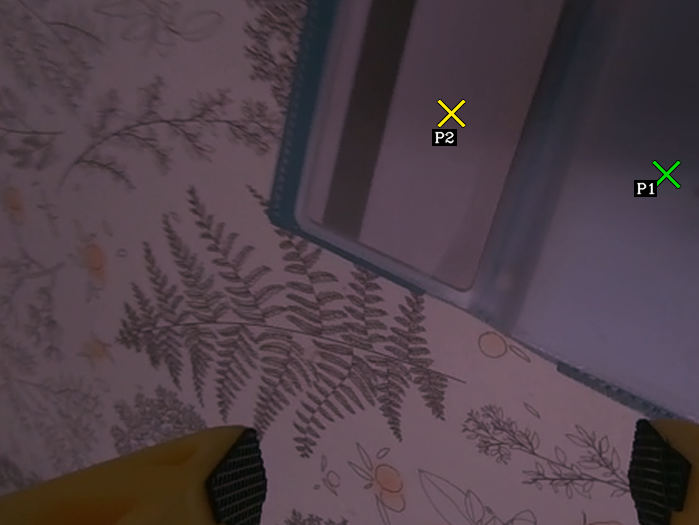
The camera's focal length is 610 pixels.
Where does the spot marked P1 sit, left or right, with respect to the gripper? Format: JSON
{"value": "right"}
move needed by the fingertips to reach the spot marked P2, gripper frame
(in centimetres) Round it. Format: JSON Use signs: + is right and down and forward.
{"right_cm": 0, "down_cm": -3, "forward_cm": 8}
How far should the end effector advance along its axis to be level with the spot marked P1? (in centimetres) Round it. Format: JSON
{"value_cm": 5}
